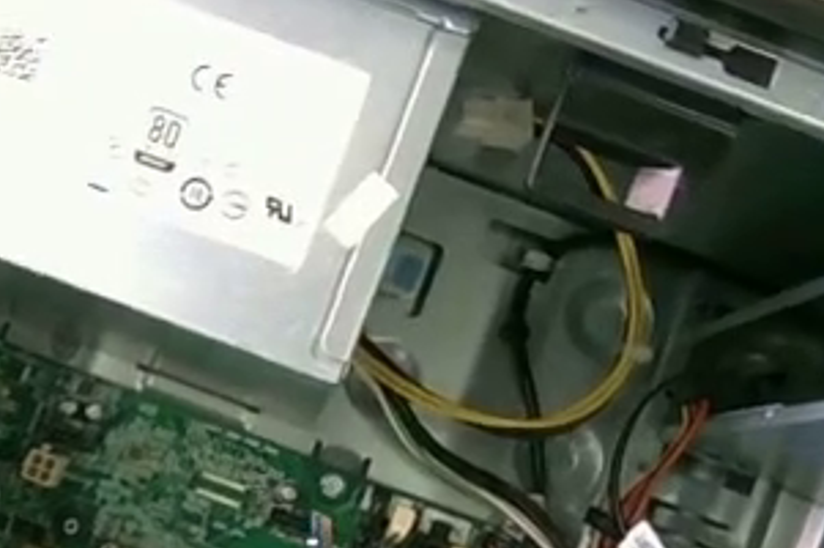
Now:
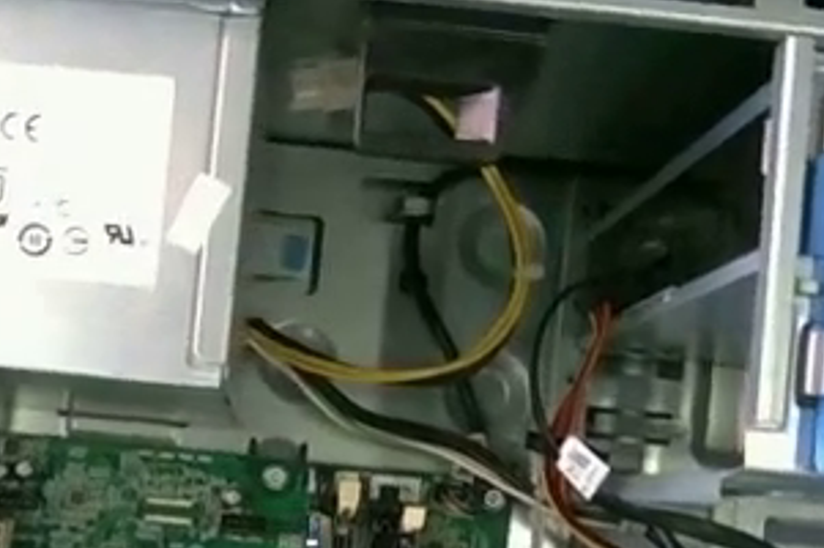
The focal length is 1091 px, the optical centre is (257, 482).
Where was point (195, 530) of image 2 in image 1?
[242, 515]
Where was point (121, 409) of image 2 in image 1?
[201, 379]
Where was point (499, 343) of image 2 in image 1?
[589, 414]
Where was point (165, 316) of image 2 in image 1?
[302, 300]
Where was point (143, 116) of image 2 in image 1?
[332, 103]
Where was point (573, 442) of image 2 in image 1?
[643, 528]
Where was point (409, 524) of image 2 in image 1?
out of view
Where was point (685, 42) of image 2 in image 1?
out of view
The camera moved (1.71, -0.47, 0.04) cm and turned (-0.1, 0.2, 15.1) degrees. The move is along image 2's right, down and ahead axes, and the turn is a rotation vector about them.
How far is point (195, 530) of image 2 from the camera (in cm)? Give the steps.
Match in image 1: (242, 515)
Lens distortion: small
Corrected for the turn = (242, 515) rotated by (0.1, -0.2, -15.1) degrees = (247, 516)
Shift in x = 247 - 195 = 52 px
Pixels from centre = 247 - 257 = -10 px
Depth = (focal length × move right - pixels from centre × move ahead) / shift = (1091 × 1.71 - (-10) × 0.04) / 52 = (1865.61 - (-0.4)) / 52 = 1866.01 / 52 = 35.9 cm
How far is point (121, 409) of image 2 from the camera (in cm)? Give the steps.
Match in image 1: (201, 379)
Lens distortion: small
Corrected for the turn = (201, 379) rotated by (0.1, -0.2, -15.1) degrees = (172, 396)
Shift in x = 172 - 121 = 51 px
Pixels from centre = 172 - 257 = -85 px
Depth = (focal length × move right - pixels from centre × move ahead) / shift = (1091 × 1.71 - (-85) × 0.04) / 51 = (1865.61 - (-3.4)) / 51 = 1869.01 / 51 = 36.6 cm
